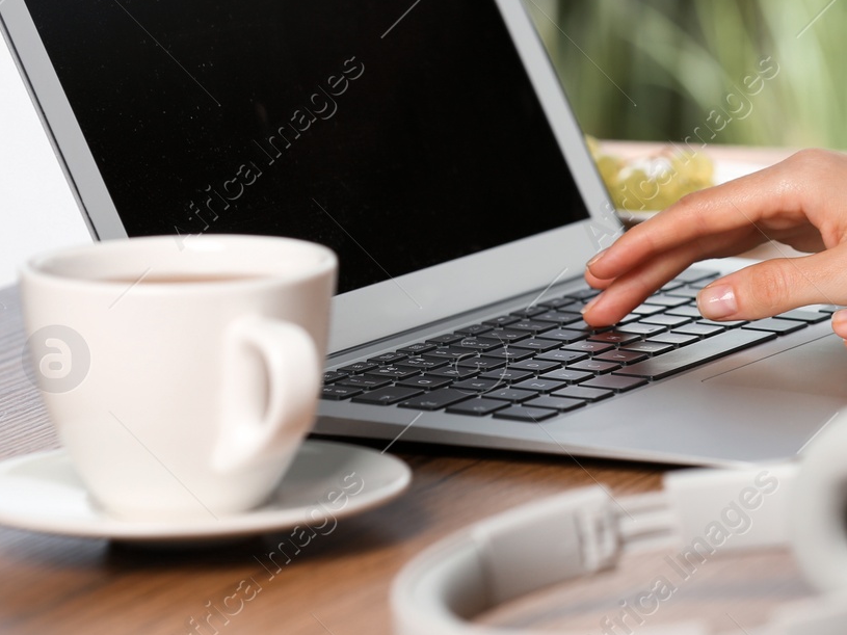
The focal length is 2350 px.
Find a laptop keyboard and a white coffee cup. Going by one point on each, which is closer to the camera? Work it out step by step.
Laptop keyboard: at (558, 356), depth ≈ 91.1 cm
White coffee cup: at (179, 365), depth ≈ 70.4 cm
Depths: 70.4 < 91.1
Closer: white coffee cup
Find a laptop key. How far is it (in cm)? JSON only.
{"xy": [697, 353], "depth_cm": 91.3}
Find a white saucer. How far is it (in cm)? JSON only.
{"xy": [82, 518], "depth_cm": 72.6}
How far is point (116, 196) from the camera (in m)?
0.881
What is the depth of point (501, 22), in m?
1.072
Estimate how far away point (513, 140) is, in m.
1.052
